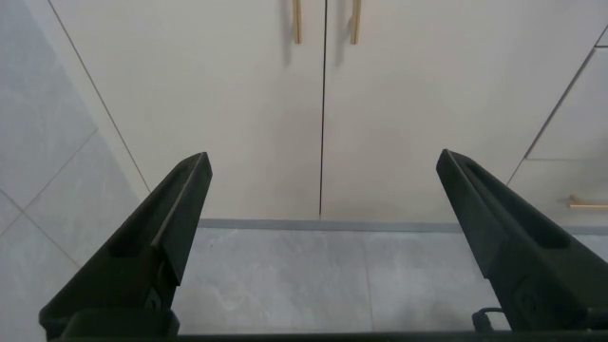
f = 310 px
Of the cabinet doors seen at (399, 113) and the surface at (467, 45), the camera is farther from the cabinet doors seen at (399, 113).
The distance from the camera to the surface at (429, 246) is 32.8 inches.
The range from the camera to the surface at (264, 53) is 18.8 inches.
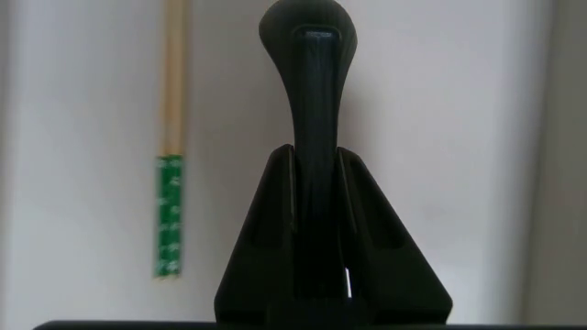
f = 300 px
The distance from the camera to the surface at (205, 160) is 7.3 inches.
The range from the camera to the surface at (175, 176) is 7.3 inches.
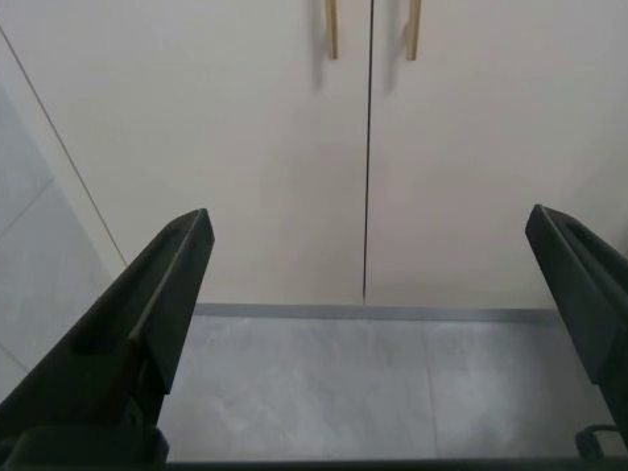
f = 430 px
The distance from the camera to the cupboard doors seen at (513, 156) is 20.6 inches.
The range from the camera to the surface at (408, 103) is 19.2 inches.
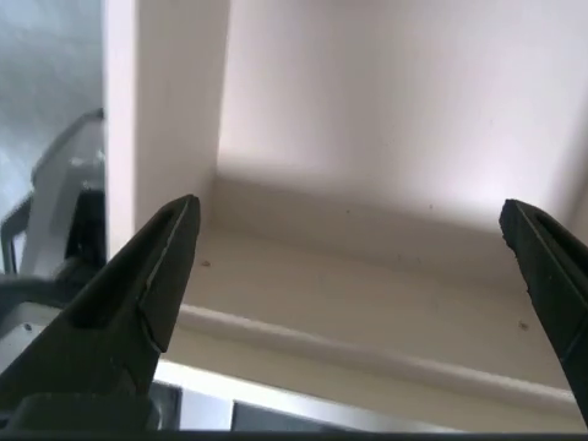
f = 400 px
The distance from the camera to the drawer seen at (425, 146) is 13.3 inches.
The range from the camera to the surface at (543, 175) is 12.7 inches.
